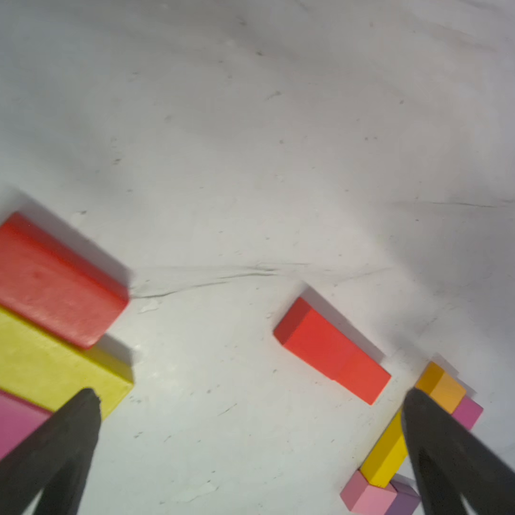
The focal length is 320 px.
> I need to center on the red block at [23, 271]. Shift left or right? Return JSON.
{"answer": "left"}
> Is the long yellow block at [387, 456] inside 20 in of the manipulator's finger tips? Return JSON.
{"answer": true}
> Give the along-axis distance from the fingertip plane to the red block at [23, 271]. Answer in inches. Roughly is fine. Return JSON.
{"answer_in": 2}
